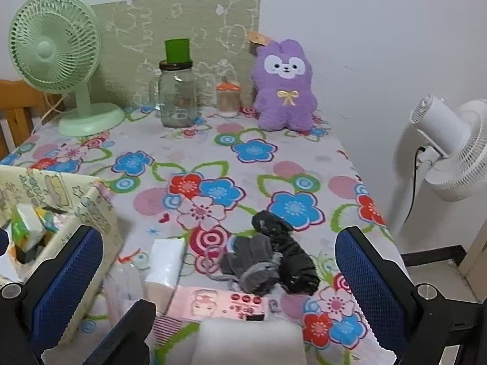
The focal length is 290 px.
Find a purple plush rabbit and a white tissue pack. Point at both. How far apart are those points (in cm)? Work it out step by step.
Purple plush rabbit: at (285, 88), depth ≈ 59.2 cm
White tissue pack: at (166, 261), depth ≈ 28.9 cm
Difference across the image ≈ 31.2 cm
Depth difference = 59.2 - 28.9 = 30.3 cm
Distance = √(difference across the image² + depth difference²) = √(31.2² + 30.3²) = 43.5 cm
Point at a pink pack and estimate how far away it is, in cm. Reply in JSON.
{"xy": [221, 304], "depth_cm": 24.8}
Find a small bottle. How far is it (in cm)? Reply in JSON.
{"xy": [229, 98], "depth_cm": 65.6}
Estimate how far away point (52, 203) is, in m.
0.305
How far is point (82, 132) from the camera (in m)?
0.611
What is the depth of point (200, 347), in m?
0.199
